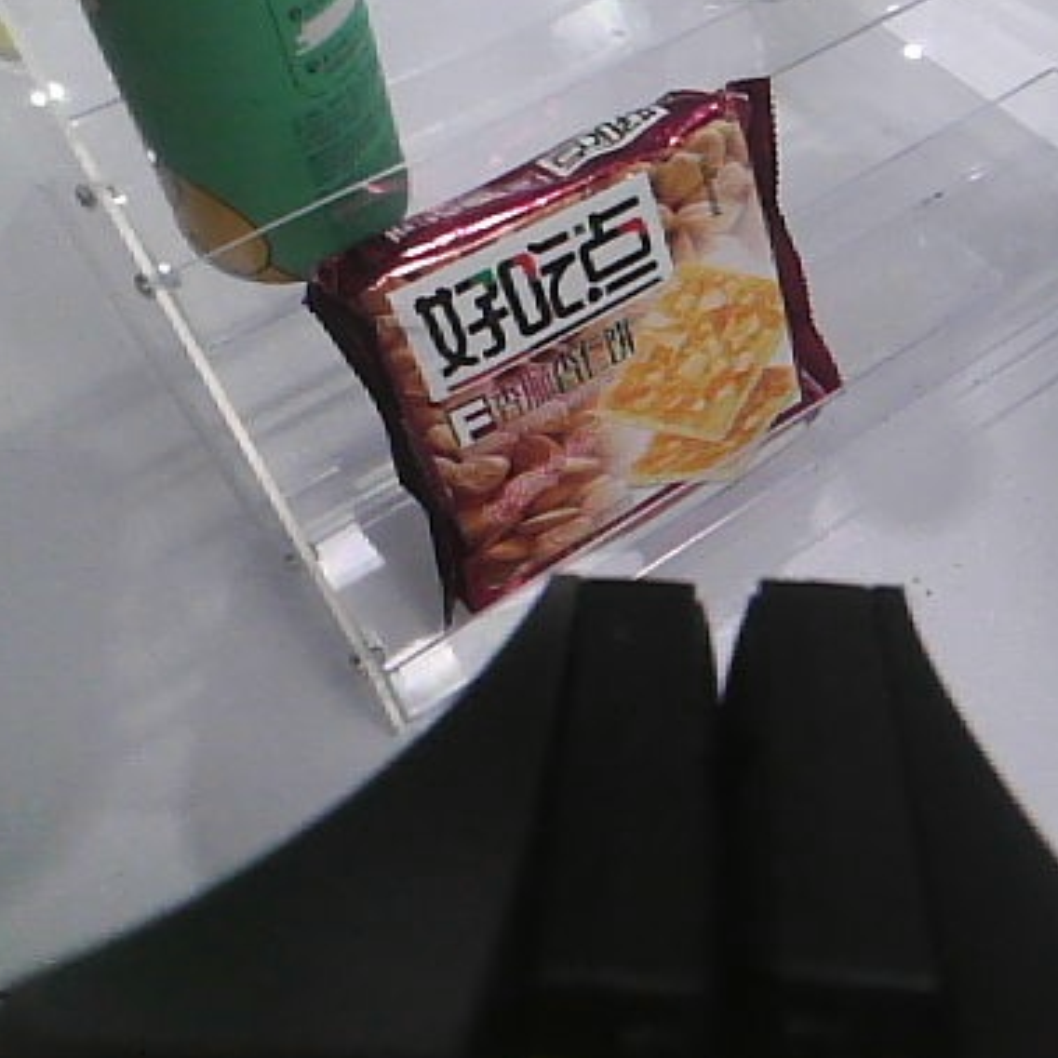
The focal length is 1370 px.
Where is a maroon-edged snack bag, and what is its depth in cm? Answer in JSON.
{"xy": [579, 344], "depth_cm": 38.6}
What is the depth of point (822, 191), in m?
0.56
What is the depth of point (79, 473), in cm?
47.3
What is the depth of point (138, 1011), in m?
0.06
